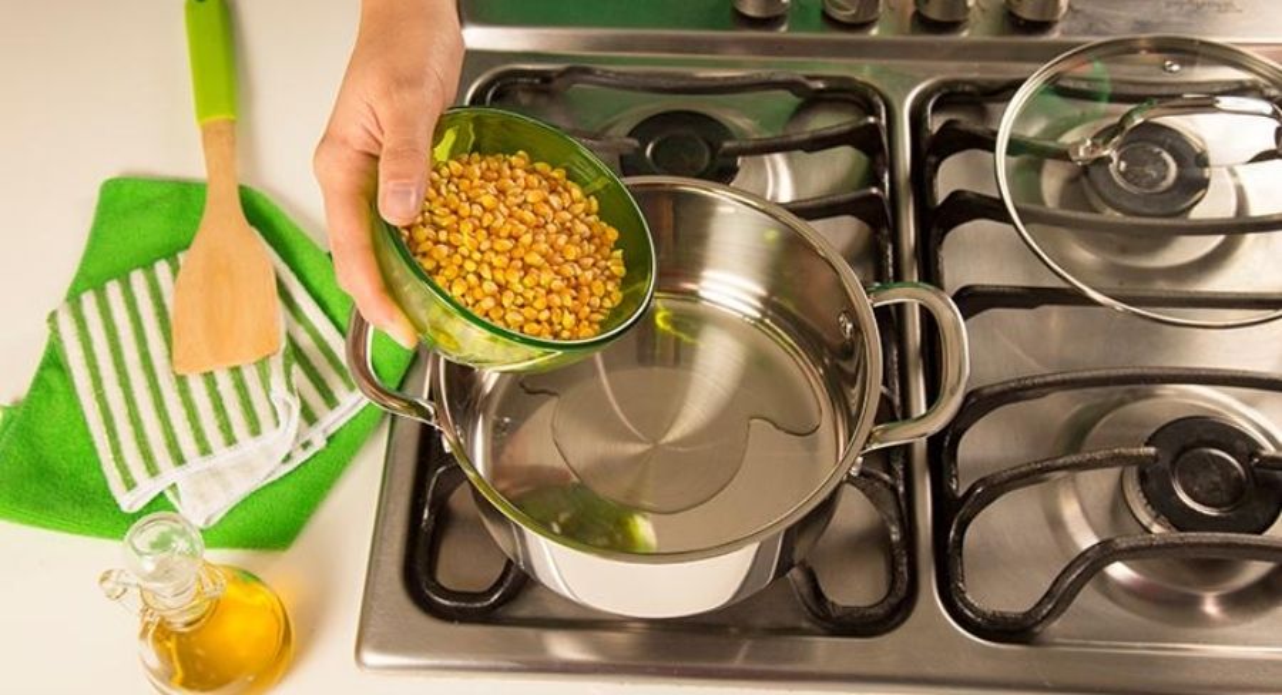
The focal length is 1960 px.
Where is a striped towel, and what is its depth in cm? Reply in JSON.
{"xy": [198, 410], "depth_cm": 109.2}
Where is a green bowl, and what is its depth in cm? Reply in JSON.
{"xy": [476, 329], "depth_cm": 94.9}
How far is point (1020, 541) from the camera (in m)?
1.062
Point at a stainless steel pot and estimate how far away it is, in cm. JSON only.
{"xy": [685, 416], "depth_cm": 112.0}
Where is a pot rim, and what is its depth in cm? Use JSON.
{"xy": [784, 519], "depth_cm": 95.3}
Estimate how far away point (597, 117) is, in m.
1.227
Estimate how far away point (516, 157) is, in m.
1.048
